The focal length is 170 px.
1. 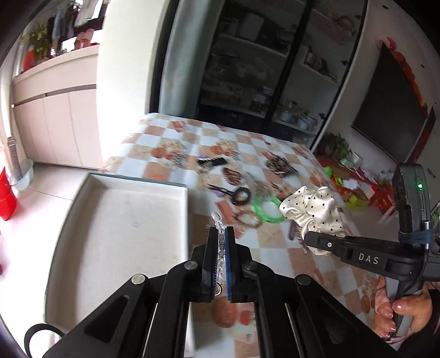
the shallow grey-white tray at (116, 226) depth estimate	24.1 cm
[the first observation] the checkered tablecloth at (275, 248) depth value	30.6 cm
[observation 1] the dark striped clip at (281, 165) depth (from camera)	48.0 cm
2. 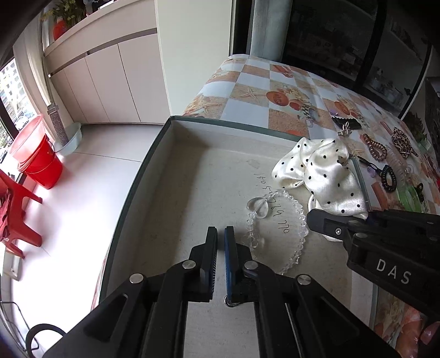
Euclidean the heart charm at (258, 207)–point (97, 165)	111.0 cm
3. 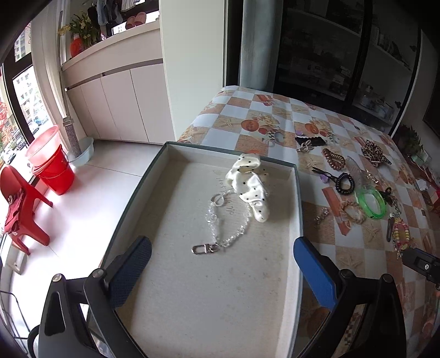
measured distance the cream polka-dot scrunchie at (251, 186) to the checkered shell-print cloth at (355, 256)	19.6 cm
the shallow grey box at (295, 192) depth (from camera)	21.7 cm
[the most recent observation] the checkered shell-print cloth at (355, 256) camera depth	18.1 cm
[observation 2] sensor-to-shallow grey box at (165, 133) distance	14.0 cm
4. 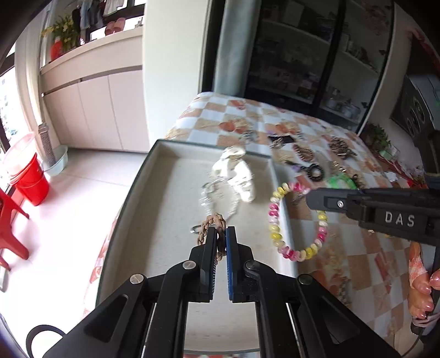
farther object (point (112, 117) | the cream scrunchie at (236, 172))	Point (112, 117)
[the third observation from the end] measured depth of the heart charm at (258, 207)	14.1 cm
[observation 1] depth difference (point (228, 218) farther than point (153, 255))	10.3 cm
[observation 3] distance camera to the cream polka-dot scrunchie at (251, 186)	21.0 cm
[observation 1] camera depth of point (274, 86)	89.8 cm
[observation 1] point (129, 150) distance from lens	39.4 cm
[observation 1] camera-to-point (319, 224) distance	18.4 cm
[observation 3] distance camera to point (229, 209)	22.3 cm
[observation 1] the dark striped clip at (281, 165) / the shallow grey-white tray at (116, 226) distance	44.6 cm
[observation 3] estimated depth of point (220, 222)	21.0 cm
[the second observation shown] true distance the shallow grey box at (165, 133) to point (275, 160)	11.4 cm
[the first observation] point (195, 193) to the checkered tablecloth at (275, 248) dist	19.9 cm
